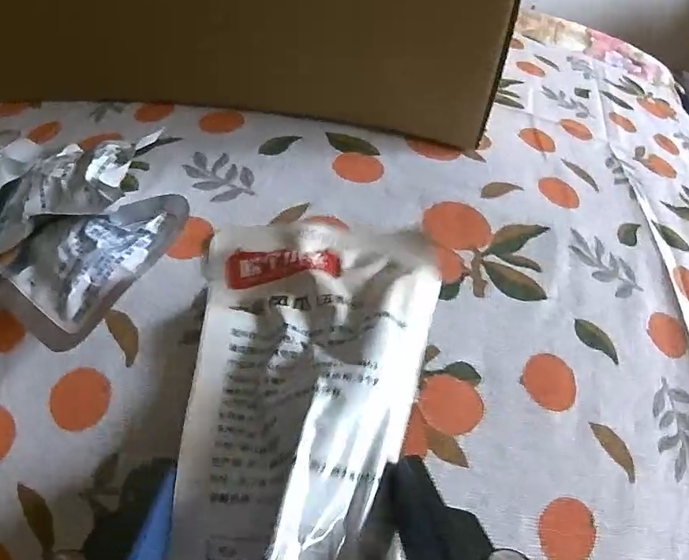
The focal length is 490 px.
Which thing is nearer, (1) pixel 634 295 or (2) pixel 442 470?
(2) pixel 442 470

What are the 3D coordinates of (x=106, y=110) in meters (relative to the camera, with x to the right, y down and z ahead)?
(-0.120, -0.093, 0.222)

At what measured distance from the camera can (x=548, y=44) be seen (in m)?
0.330

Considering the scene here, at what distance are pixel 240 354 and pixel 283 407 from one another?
2.3cm

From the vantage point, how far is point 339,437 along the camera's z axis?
0.102 metres

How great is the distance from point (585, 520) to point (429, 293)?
85 millimetres

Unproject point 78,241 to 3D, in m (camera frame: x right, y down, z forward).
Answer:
(-0.086, -0.015, 0.141)

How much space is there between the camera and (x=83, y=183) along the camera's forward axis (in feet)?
0.456

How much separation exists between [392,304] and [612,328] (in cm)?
9.0

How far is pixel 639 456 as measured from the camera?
0.131 m

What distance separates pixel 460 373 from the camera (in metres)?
0.144

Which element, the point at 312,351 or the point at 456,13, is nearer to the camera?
the point at 312,351

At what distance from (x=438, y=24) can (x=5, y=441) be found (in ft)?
0.686

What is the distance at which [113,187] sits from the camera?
14.3cm

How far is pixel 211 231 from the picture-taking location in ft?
0.562

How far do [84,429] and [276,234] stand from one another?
0.087 m

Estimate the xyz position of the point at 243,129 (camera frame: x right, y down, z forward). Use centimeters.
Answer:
(-4.4, -6.9, 21.2)

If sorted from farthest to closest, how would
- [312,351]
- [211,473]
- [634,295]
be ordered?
[634,295] > [312,351] > [211,473]

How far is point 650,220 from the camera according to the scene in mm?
205

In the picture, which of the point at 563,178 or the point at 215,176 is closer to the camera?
the point at 215,176

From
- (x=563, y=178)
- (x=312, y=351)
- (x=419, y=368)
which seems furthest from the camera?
(x=563, y=178)

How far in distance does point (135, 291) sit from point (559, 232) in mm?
166

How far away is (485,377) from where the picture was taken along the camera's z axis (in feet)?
0.473
